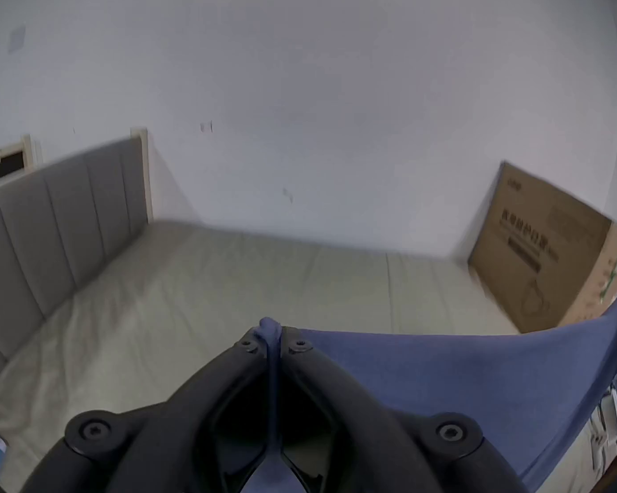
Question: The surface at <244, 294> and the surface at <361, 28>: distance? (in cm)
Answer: 94.9 centimetres

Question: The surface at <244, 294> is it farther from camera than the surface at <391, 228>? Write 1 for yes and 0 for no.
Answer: 0

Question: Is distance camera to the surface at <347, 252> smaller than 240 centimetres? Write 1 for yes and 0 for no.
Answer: 1

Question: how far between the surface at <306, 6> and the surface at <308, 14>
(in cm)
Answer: 3.4 centimetres

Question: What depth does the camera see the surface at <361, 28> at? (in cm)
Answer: 62.9 centimetres

